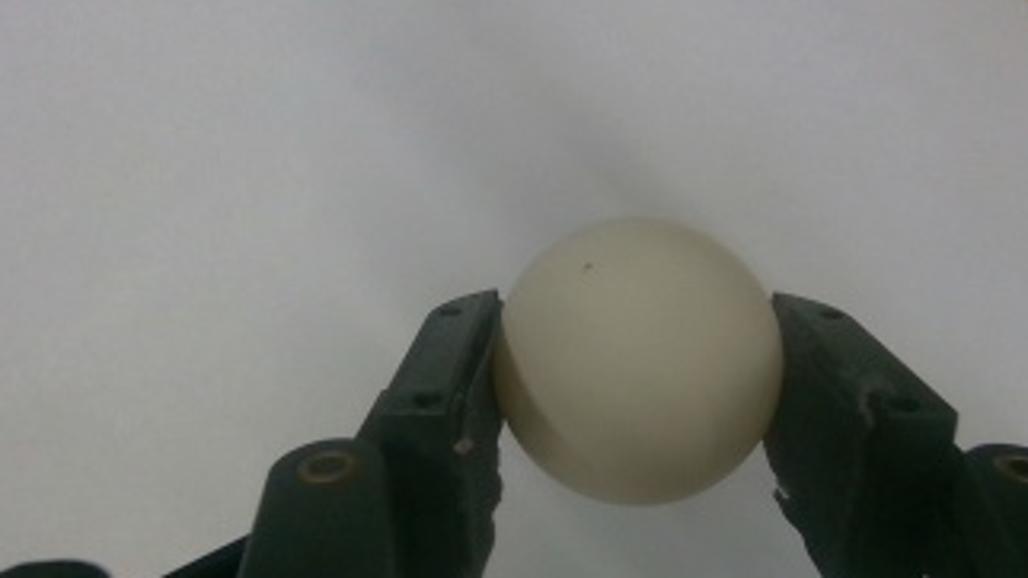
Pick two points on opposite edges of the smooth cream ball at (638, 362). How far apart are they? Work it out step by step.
Physical size ≈ 3.7 cm
Edge pixels: (496, 362), (780, 362)
Apparent size = 780 − 496 = 284 px
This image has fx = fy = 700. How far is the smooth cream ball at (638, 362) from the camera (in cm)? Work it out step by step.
Distance from the camera = focal length × physical size ÷ apparent size = 700 × 3.7 ÷ 284 = 9.1 cm
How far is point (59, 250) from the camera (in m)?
0.196
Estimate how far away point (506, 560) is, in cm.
18.8
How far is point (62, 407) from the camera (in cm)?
18.6
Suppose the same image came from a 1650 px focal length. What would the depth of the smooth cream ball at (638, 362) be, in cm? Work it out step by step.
Distance from the camera = focal length × physical size ÷ apparent size = 1650 × 3.7 ÷ 284 = 21.5 cm
